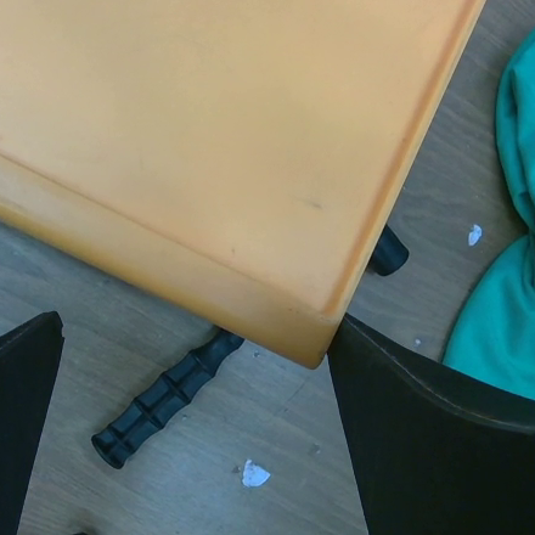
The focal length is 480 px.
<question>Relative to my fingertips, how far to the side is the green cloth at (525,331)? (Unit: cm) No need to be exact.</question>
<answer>Right by 19 centimeters.</answer>
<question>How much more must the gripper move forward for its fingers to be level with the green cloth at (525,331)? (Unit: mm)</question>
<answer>About 65 millimeters.</answer>
